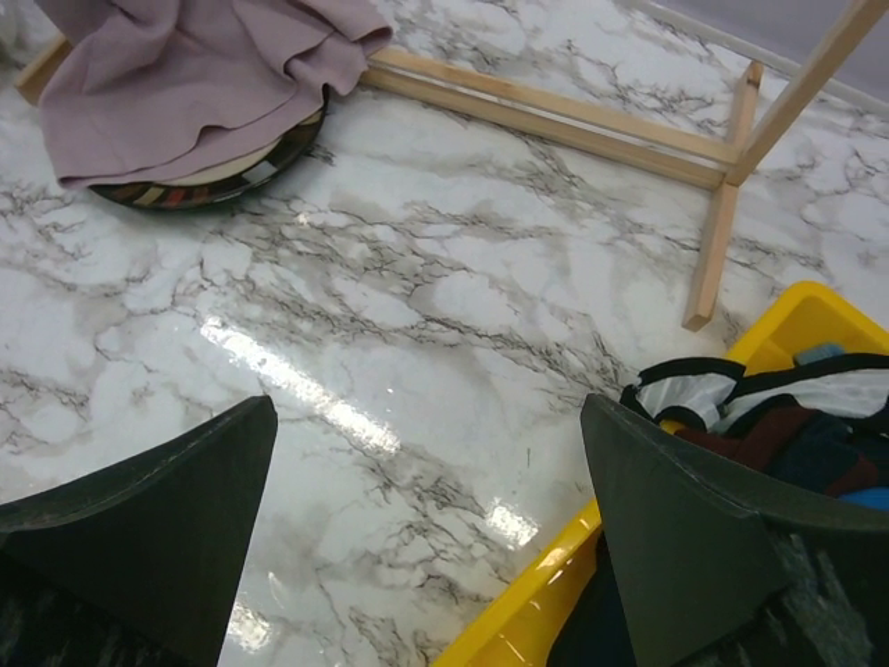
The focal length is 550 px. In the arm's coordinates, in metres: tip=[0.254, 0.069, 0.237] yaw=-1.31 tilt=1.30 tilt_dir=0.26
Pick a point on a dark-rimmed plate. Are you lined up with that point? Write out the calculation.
Dark-rimmed plate: pixel (210, 188)
Where the gripper would land if it went straight down: (432, 511)
Offset right in the image ≈ -0.176 m
Offset up in the image ≈ 0.240 m
Image right, in the arm's axes = (cos(yaw), sin(yaw)) = (cos(-1.31), sin(-1.31)) = (0.258, -0.966)
Image up, in the arm's axes = (-sin(yaw), cos(yaw)) = (0.966, 0.258)
Move = offset right × image right + offset up × image up = -0.176 × (0.258, -0.966) + 0.240 × (0.966, 0.258) = (0.186, 0.232) m
Target = tip + move = (0.254, 0.069) + (0.186, 0.232) = (0.440, 0.301) m
Distance to move = √(0.186² + 0.232²) = 0.297 m
Lined up (within 0.02 m)? 0.297 ≥ 0.02, so no
